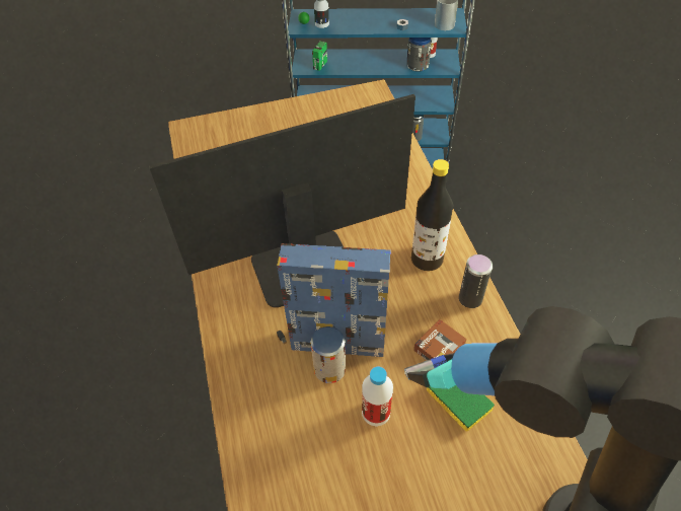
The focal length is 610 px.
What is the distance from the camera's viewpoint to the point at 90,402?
211.3 centimetres

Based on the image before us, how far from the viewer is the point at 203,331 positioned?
1.336 metres

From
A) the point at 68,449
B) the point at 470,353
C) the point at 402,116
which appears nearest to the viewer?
the point at 470,353

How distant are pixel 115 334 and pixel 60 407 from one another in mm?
319

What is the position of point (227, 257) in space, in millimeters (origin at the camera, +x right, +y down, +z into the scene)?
(-242, 3, 1300)

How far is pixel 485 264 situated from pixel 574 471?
423 mm

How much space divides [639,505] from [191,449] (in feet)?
4.919

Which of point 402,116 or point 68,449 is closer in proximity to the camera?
point 402,116

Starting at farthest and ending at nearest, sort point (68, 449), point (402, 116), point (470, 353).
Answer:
point (68, 449)
point (402, 116)
point (470, 353)

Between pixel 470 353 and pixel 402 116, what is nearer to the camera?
pixel 470 353

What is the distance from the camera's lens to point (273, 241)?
1318 mm

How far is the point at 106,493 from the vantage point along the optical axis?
1919 millimetres

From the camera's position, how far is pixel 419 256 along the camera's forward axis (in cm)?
139.5

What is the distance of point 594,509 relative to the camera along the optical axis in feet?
2.921

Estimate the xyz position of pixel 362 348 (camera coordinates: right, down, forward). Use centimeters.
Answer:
(4.5, 19.2, 126.6)

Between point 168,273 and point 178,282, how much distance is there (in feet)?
0.221

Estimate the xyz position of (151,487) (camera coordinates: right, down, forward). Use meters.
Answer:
(-0.603, 0.739, 1.928)

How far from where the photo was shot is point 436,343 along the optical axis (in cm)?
127.1

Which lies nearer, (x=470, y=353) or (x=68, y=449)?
(x=470, y=353)

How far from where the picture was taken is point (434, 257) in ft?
4.540

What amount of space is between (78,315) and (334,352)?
1548 mm

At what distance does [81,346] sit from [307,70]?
136.0 cm

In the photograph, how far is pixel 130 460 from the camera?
198.2cm
